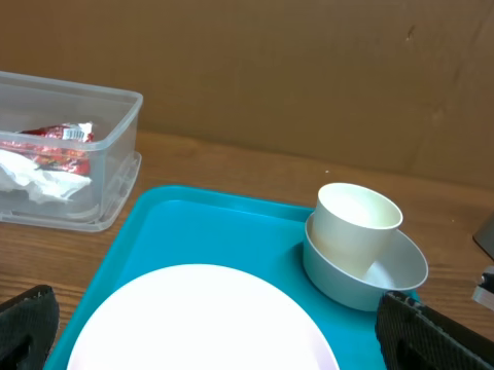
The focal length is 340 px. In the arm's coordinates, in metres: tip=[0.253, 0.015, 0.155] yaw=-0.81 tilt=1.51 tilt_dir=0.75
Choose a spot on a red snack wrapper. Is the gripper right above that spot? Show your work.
Red snack wrapper: at (55, 158)
Going straight down, the gripper lands: below the image
Gap right in the image ≈ -0.144 m
Gap up in the image ≈ 0.223 m
Image right, in the arm's axes = (cos(yaw), sin(yaw)) = (cos(-0.81), sin(-0.81)) = (0.689, -0.724)
Image up, in the arm's axes = (-sin(yaw), cos(yaw)) = (0.724, 0.689)
Move = gap right × image right + gap up × image up = -0.144 × (0.689, -0.724) + 0.223 × (0.724, 0.689) = (0.062, 0.258) m
Goal = tip + move = (0.253, 0.015) + (0.062, 0.258) = (0.315, 0.273) m
Length of the move = √(0.062² + 0.258²) = 0.265 m
Lined up (within 0.02 m)? 0.265 ≥ 0.02, so no
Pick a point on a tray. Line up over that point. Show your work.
Tray: at (191, 225)
Going straight down, the gripper lands: below the image
Gap right in the image ≈ -0.005 m
Gap up in the image ≈ 0.250 m
Image right, in the arm's axes = (cos(yaw), sin(yaw)) = (cos(-0.81), sin(-0.81)) = (0.689, -0.724)
Image up, in the arm's axes = (-sin(yaw), cos(yaw)) = (0.724, 0.689)
Move = gap right × image right + gap up × image up = -0.005 × (0.689, -0.724) + 0.250 × (0.724, 0.689) = (0.178, 0.176) m
Goal = tip + move = (0.253, 0.015) + (0.178, 0.176) = (0.431, 0.191) m
Length of the move = √(0.178² + 0.176²) = 0.250 m
Lined up before the move (within 0.02 m)? 0.250 ≥ 0.02, so no
